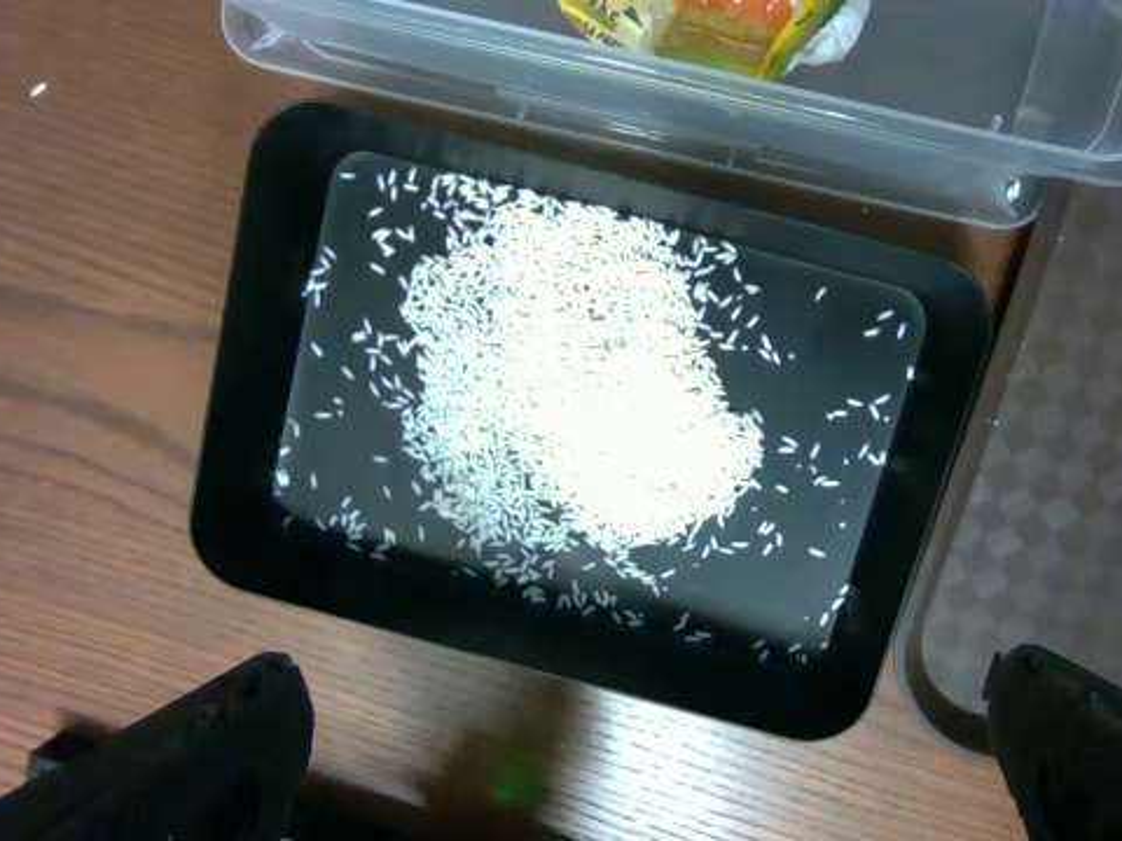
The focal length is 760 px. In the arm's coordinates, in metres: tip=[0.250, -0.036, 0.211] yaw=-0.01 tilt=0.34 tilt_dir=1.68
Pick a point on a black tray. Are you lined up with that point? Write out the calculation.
Black tray: pixel (800, 697)
Going straight down, the gripper lands at: (660, 438)
Gap right in the image ≈ 0.059 m
Gap up in the image ≈ -0.105 m
Image right, in the arm's axes = (cos(yaw), sin(yaw)) = (cos(-0.01), sin(-0.01)) = (1.000, -0.010)
Image up, in the arm's axes = (-sin(yaw), cos(yaw)) = (0.010, 1.000)
Move = gap right * image right + gap up * image up = 0.059 * (1.000, -0.010) + (-0.105) * (0.010, 1.000) = (0.058, -0.106) m
Goal = tip + move = (0.250, -0.036) + (0.058, -0.106) = (0.308, -0.142) m
Distance to move = sqrt(0.058^2 + (-0.106)^2) = 0.121 m
Lined up (within 0.02 m)? 0.121 >= 0.02, so no
